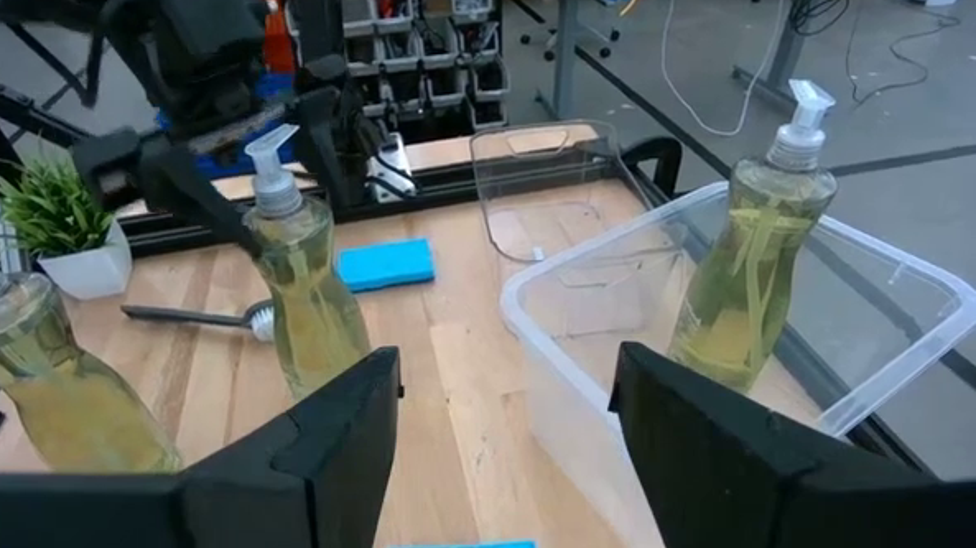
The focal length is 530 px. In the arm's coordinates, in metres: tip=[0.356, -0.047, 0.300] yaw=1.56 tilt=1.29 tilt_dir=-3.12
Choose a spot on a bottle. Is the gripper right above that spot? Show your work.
Bottle: pixel (0, 329)
Where the gripper would land: below the image
Offset right in the image ≈ -0.273 m
Offset up in the image ≈ 0.136 m
Image right, in the arm's axes = (cos(yaw), sin(yaw)) = (cos(1.56), sin(1.56)) = (0.011, 1.000)
Image up, in the arm's axes = (-sin(yaw), cos(yaw)) = (-1.000, 0.011)
Move = offset right * image right + offset up * image up = -0.273 * (0.011, 1.000) + 0.136 * (-1.000, 0.011) = (-0.139, -0.272) m
Goal = tip + move = (0.356, -0.047) + (-0.139, -0.272) = (0.217, -0.319) m
Distance to move = sqrt((-0.139)^2 + (-0.272)^2) = 0.305 m
Lined up (within 0.02 m)? 0.305 >= 0.02, so no
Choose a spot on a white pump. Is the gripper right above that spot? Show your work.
White pump: pixel (802, 137)
Where the gripper would land: below the image
Offset right in the image ≈ 0.194 m
Offset up in the image ≈ 0.225 m
Image right, in the arm's axes = (cos(yaw), sin(yaw)) = (cos(1.56), sin(1.56)) = (0.011, 1.000)
Image up, in the arm's axes = (-sin(yaw), cos(yaw)) = (-1.000, 0.011)
Move = offset right * image right + offset up * image up = 0.194 * (0.011, 1.000) + 0.225 * (-1.000, 0.011) = (-0.223, 0.196) m
Goal = tip + move = (0.356, -0.047) + (-0.223, 0.196) = (0.133, 0.149) m
Distance to move = sqrt((-0.223)^2 + 0.196^2) = 0.297 m
Lined up (within 0.02 m)? 0.297 >= 0.02, so no
